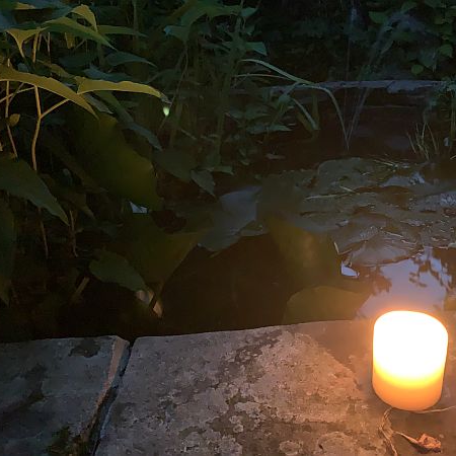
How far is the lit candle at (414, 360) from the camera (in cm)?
92.9
